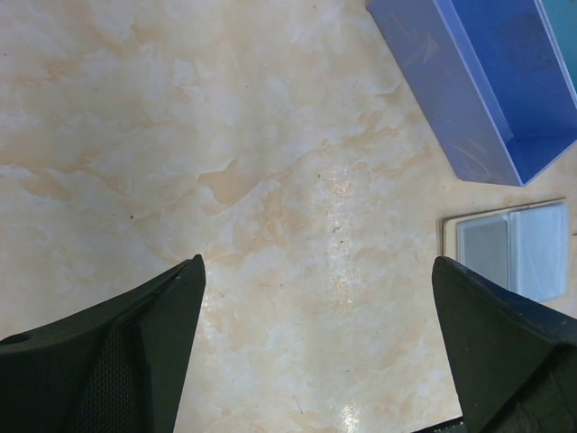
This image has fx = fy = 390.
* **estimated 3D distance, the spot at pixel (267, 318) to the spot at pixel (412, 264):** 133 mm
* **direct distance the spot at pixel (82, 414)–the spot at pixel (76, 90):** 231 mm
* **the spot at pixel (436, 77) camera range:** 281 mm
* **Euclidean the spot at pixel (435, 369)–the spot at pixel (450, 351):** 263 mm
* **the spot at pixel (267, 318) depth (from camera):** 303 mm
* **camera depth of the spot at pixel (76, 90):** 252 mm
